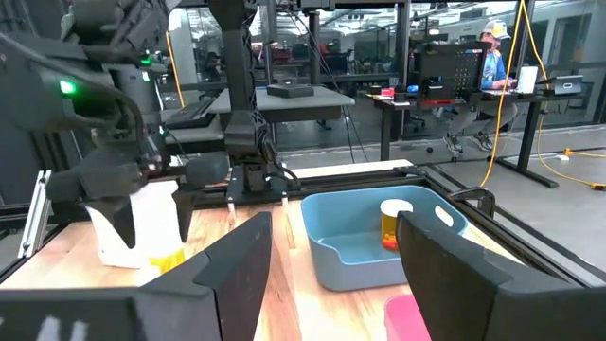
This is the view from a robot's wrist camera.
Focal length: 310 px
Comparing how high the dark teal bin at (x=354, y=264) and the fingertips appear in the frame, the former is lower.
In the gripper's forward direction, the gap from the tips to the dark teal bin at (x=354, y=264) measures 20 cm.
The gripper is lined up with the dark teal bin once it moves 4 cm right and 17 cm down.
